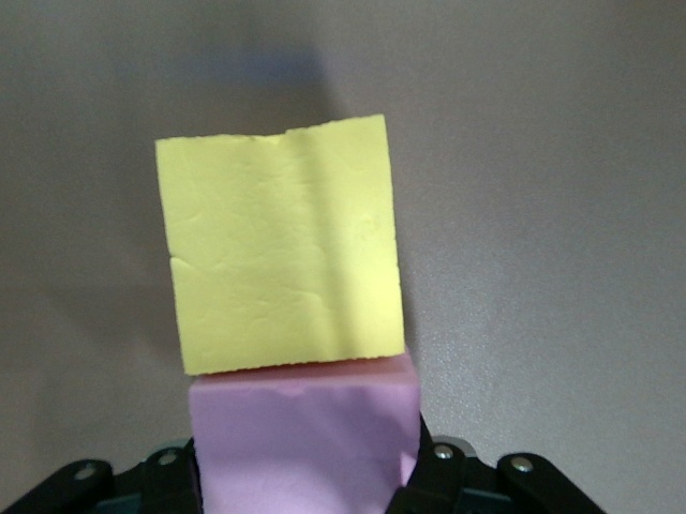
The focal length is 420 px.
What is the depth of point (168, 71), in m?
0.158
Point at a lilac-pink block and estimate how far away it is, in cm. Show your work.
Position in the image: (308, 438)
Opposite edges: (196, 453), (419, 430)
Apparent span = √((419 - 196)² + (453 - 430)²) = 224 px
Actual span ≈ 6.1 cm
Distance = focal length × actual span / apparent span = 420 × 6.1 / 224 = 11.4 cm
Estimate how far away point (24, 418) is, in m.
0.171
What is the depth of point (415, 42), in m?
0.160
